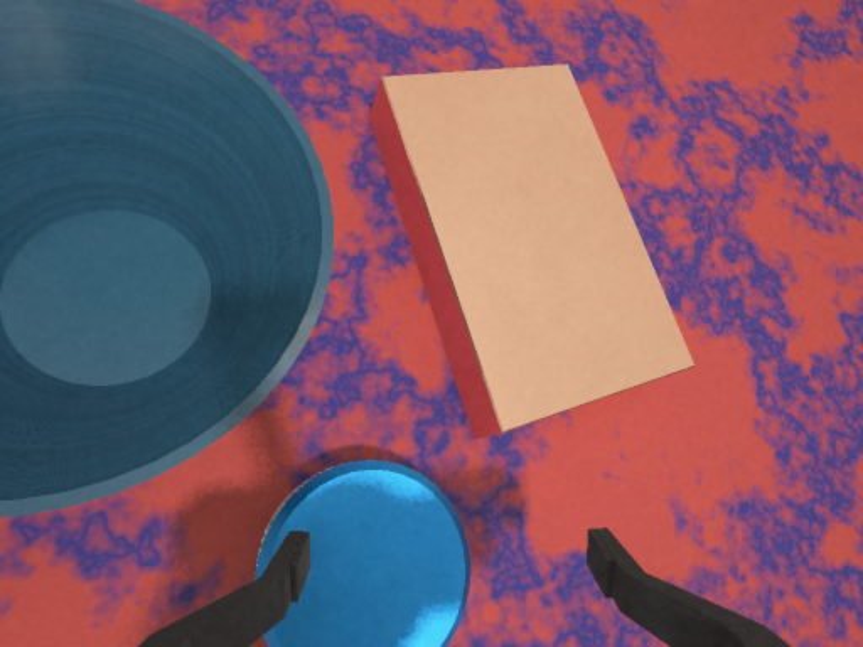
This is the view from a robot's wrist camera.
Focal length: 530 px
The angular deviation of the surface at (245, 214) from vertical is 30 degrees.
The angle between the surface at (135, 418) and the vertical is 30 degrees.
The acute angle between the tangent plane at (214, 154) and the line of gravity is 30 degrees.
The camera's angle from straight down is 23 degrees.
